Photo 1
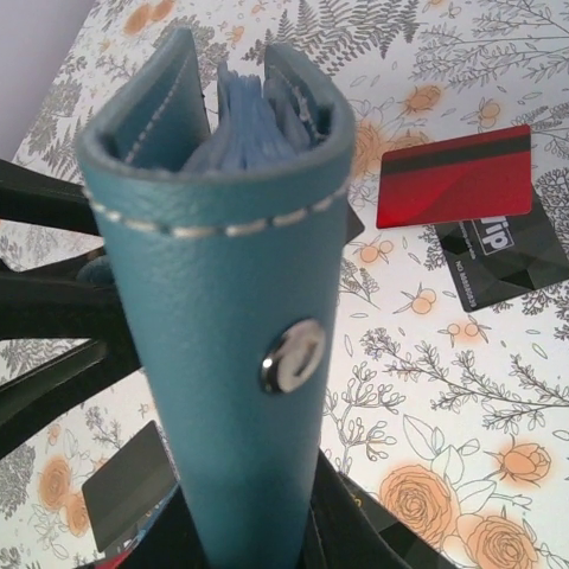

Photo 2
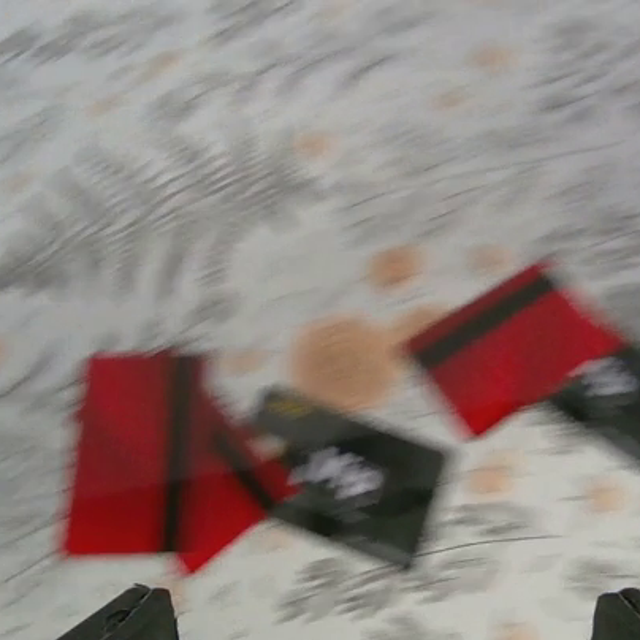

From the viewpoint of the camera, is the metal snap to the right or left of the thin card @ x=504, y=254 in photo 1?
Left

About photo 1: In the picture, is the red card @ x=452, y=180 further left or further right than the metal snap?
Right

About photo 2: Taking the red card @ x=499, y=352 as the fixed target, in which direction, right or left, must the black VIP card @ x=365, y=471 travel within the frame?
Right

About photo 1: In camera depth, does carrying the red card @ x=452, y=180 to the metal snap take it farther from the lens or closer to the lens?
Closer

